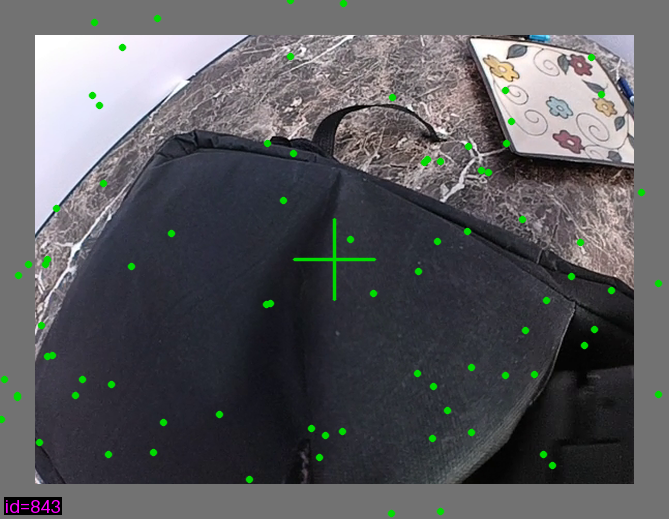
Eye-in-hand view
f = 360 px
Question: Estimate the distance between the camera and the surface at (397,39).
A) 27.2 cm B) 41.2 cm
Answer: B)

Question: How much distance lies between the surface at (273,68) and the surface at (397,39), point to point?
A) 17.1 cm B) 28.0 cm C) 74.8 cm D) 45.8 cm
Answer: A)

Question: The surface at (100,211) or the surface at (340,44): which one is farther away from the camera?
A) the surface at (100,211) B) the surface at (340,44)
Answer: B)

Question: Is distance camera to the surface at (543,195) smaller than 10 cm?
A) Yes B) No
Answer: B)

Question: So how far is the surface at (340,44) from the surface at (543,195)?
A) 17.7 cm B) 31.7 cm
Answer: B)

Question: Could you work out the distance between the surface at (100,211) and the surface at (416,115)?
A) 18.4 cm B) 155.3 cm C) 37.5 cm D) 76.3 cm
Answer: C)

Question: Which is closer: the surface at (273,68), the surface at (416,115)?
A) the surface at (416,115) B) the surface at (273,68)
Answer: A)

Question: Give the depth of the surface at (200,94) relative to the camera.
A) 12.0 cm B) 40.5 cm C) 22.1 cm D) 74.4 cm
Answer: B)

